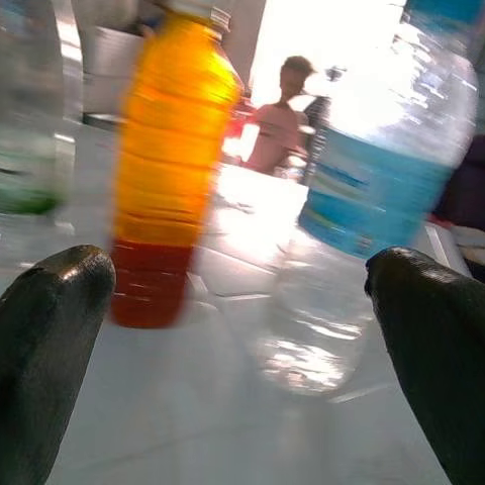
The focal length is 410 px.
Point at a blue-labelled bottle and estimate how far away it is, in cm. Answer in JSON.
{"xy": [369, 202], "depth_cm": 18.6}
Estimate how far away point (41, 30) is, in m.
0.219
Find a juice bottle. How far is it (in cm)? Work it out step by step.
Location: (163, 172)
Endpoints: (120, 152), (215, 179)
Span in pixels = sqrt((215 - 120)^2 + (179 - 152)^2) = 99 px
Actual span ≈ 5.4 cm
Distance from the camera = focal length * actual span / span in pixels = 410 * 5.4 / 99 = 22.4 cm
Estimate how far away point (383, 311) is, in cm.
9.3
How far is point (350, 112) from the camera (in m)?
0.186
